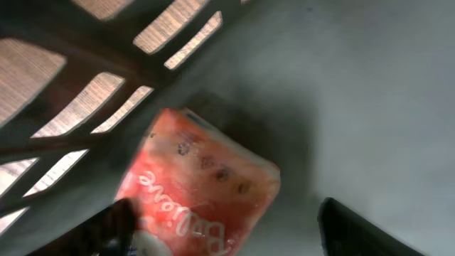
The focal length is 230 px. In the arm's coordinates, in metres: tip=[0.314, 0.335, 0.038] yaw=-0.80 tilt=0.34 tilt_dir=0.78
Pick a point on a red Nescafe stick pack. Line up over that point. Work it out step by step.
Red Nescafe stick pack: pixel (202, 185)
Where the gripper would land: (225, 210)
Offset right in the picture ≈ -0.009 m
Offset up in the picture ≈ 0.014 m
Picture right, in the arm's axes = (cos(yaw), sin(yaw)) = (cos(-0.80), sin(-0.80)) = (0.697, -0.717)
Picture up, in the arm's axes = (-sin(yaw), cos(yaw)) = (0.717, 0.697)
Move = offset right × picture right + offset up × picture up = -0.009 × (0.697, -0.717) + 0.014 × (0.717, 0.697) = (0.004, 0.016) m
Goal = tip + move = (0.314, 0.335) + (0.004, 0.016) = (0.318, 0.351) m
Length of the move = √(0.004² + 0.016²) = 0.016 m
Already lined up (within 0.02 m)? 0.016 < 0.02, so yes
